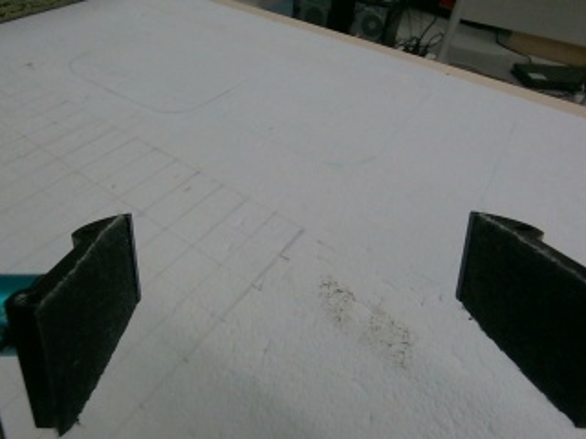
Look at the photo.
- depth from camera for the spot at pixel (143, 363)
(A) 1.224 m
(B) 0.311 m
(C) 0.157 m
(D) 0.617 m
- C
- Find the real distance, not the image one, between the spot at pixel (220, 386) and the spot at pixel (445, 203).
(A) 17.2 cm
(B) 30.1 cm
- A
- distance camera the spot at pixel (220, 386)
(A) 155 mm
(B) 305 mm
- A
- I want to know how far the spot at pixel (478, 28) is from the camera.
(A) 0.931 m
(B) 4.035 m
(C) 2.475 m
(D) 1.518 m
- C
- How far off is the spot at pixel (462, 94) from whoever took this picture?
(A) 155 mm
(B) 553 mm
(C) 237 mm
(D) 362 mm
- D
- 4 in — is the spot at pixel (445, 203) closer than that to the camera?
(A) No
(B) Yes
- A
